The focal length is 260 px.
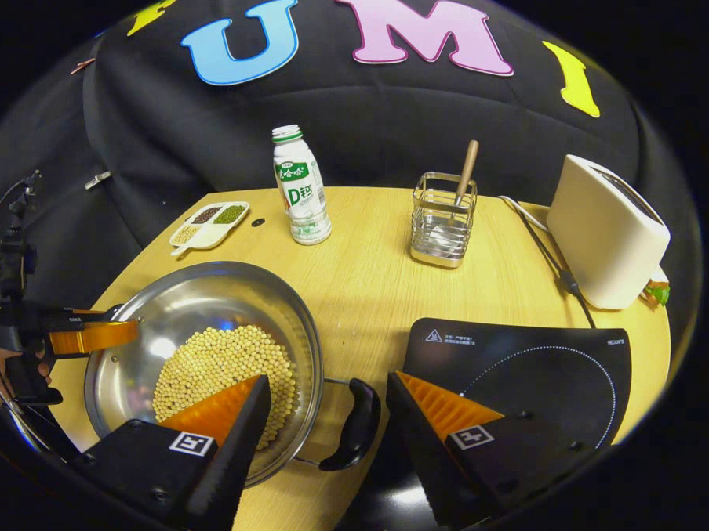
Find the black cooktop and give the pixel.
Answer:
(550, 365)

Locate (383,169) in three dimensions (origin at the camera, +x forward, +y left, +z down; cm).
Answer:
(58.8, -7.7, -27.1)

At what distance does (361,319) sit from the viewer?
0.272 meters

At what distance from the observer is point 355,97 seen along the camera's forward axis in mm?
452

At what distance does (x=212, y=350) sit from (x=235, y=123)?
0.613m

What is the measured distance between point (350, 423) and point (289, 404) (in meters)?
0.069

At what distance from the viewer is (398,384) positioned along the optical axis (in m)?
0.131

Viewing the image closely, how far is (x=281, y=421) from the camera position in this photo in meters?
0.159

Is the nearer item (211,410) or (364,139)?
(211,410)

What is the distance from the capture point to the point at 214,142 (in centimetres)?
52.6

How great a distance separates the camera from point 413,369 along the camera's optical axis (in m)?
0.174

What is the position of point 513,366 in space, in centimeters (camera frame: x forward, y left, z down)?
(16.1, -13.3, 9.0)

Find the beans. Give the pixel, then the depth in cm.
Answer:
(224, 365), 20.2 cm

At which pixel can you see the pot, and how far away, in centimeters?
(197, 310), 23.6 centimeters

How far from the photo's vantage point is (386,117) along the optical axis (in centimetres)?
48.3

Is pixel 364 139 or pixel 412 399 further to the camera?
pixel 364 139

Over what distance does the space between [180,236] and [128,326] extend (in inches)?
11.74

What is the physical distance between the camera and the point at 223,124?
0.495 metres

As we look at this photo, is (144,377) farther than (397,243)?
No

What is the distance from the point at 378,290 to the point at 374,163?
1.391ft
